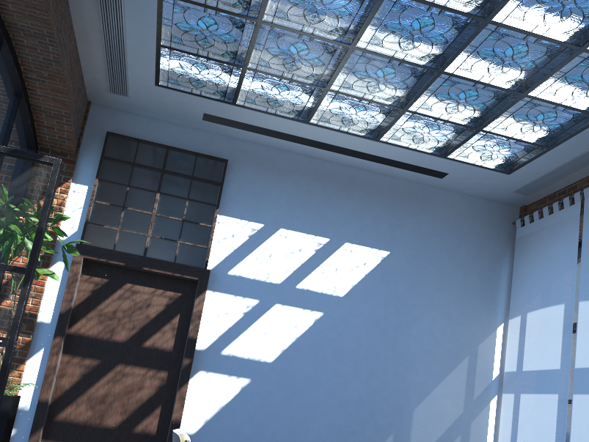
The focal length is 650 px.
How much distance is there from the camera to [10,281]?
13.4 feet

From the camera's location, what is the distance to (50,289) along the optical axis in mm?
6612

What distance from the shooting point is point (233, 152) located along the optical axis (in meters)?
7.42

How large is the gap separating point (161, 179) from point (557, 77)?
13.2 ft

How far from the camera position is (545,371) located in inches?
260

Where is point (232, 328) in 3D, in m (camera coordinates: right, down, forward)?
(-0.67, 1.16, 6.92)

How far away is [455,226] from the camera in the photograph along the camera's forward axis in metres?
7.80

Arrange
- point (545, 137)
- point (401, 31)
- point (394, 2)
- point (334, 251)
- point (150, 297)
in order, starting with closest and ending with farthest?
point (394, 2) < point (401, 31) < point (545, 137) < point (150, 297) < point (334, 251)

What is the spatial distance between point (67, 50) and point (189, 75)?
1.11 metres

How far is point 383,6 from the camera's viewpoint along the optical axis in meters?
4.80

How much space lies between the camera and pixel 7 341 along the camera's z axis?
13.0 ft

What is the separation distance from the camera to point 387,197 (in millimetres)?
7706

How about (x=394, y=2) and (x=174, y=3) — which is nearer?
(x=394, y=2)

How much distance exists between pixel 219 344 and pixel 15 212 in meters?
3.14

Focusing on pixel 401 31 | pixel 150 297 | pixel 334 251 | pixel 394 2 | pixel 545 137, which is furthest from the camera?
pixel 334 251

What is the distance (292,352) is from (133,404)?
1.74 meters

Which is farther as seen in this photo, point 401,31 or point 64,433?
point 64,433

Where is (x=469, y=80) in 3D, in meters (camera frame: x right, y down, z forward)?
(1.46, -1.17, 5.54)

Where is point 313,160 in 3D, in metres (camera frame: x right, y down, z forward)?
(0.22, -0.69, 7.61)

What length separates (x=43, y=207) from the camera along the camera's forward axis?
4.21 meters

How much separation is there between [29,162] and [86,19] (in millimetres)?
1831

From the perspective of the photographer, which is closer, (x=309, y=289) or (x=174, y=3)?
(x=174, y=3)

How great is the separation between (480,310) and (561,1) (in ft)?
13.4
